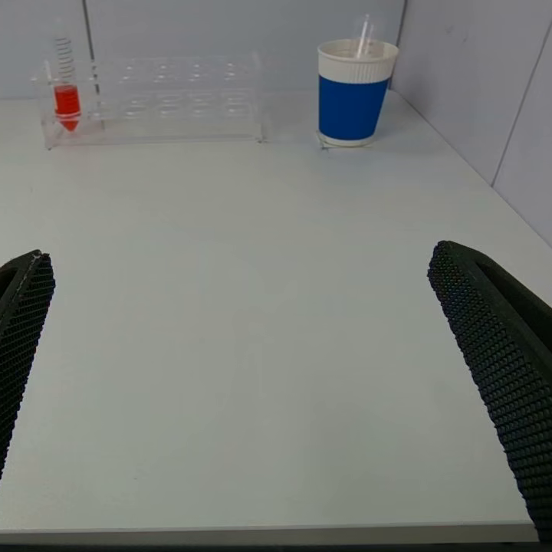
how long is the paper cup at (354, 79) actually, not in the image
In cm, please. about 11.0 cm
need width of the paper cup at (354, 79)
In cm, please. about 6.2 cm
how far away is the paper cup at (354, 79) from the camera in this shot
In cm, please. about 47.1 cm
